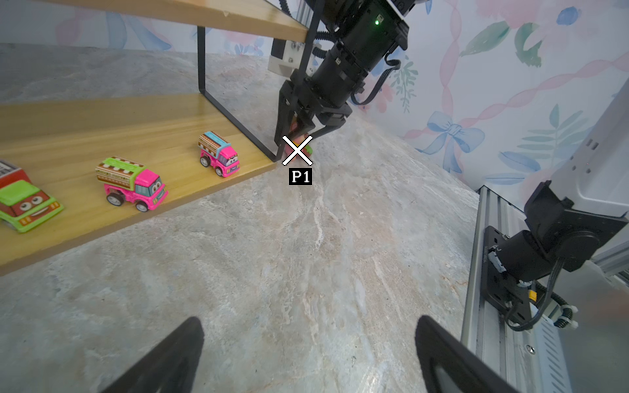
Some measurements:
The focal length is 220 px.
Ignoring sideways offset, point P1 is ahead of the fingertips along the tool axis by 31 cm.
